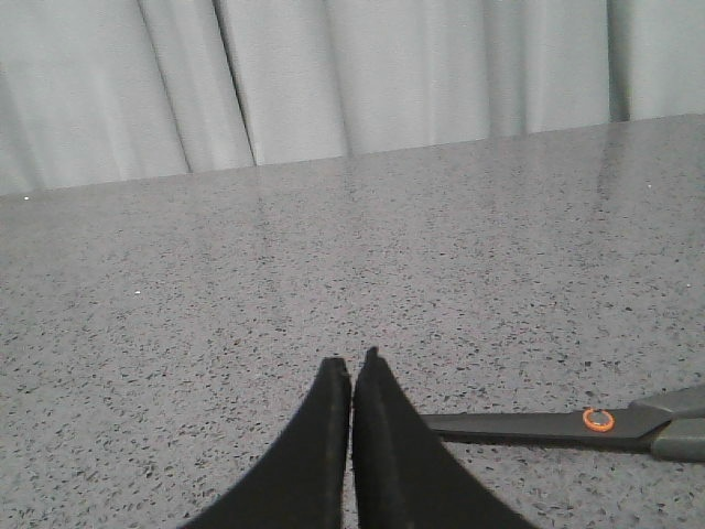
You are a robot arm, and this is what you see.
<question>Estimate the sideways and vertical offset of the scissors at [662, 424] from the gripper's line of sight.</question>
<answer>right 113 millimeters; down 59 millimeters</answer>
<question>How far ahead of the fingertips, in the direction they point, is the scissors at [662, 424]?</question>
<answer>63 millimeters</answer>
